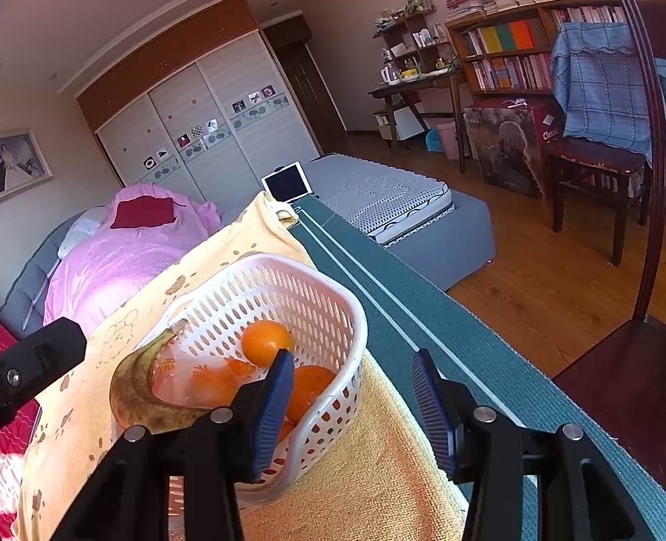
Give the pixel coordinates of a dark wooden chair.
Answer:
[652,377]

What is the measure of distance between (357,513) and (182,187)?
153.77 inches

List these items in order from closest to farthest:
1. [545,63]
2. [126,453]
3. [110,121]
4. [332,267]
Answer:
[126,453], [332,267], [545,63], [110,121]

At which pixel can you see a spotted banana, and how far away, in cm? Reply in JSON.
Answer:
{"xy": [130, 392], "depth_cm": 14.2}

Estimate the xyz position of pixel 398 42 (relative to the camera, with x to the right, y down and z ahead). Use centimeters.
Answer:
(60.6, -225.9, 235.5)

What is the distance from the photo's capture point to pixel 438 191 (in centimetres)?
110.0

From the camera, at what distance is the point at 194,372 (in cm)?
18.0

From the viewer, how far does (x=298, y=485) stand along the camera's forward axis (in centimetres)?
14.6

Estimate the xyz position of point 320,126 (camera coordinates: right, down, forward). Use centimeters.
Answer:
(-24.9, -260.5, 509.8)

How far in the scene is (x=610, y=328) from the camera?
2.225ft

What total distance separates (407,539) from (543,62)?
200.2cm

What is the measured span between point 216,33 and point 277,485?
409.3 centimetres

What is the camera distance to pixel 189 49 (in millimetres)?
2622

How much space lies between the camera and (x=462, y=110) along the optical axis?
1.897 metres

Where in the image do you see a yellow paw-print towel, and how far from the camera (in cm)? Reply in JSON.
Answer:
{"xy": [354, 502], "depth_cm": 12.7}

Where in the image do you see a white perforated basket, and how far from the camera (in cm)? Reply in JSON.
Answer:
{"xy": [264, 263], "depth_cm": 22.1}

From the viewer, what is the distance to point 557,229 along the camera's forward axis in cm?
112.5

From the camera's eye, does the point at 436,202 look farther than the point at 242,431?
Yes

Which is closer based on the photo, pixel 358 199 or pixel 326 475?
pixel 326 475

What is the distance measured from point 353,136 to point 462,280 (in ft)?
13.769

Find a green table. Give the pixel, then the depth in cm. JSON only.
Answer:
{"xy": [453, 353], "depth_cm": 18.2}

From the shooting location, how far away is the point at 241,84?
9.988 ft
